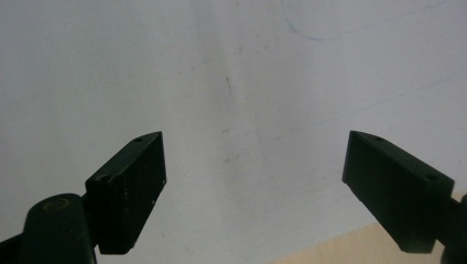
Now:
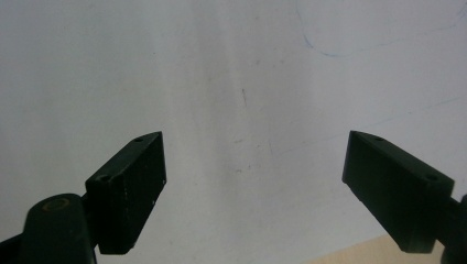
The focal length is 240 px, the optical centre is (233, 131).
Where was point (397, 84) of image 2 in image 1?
[386, 66]
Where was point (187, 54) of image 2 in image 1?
[169, 44]
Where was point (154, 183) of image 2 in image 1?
on the gripper
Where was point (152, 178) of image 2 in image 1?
on the gripper
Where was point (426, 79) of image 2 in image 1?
[417, 60]
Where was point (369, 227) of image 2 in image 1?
[364, 213]
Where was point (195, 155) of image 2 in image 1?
[182, 146]
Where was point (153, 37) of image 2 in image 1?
[133, 29]
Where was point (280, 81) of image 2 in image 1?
[265, 68]
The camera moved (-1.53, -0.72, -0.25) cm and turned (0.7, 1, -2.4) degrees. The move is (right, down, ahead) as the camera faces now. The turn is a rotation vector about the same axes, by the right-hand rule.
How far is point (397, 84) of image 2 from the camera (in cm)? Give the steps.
Same point in image 1: (386, 66)
Lens distortion: small
With the camera's turn undone = (386, 66) rotated by (-0.7, -1, 2.4) degrees = (382, 76)
Shift in x = 382 - 397 = -15 px
Pixels from centre = 382 - 233 = 149 px
Depth = (focal length * move right - pixels from centre * move ahead) / shift = (240 * (-1.53) - 149 * (-0.25)) / (-15) = (-367.2 - (-37.25)) / (-15) = -329.95 / (-15) = 22.0 cm
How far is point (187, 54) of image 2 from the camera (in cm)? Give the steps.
Same point in image 1: (169, 44)
Lens distortion: small
With the camera's turn undone = (169, 44) rotated by (-0.7, -1, 2.4) degrees = (168, 44)
Shift in x = 168 - 187 = -19 px
Pixels from centre = 168 - 233 = -65 px
Depth = (focal length * move right - pixels from centre * move ahead) / shift = (240 * (-1.53) - (-65) * (-0.25)) / (-19) = (-367.2 - 16.25) / (-19) = -383.45 / (-19) = 20.2 cm
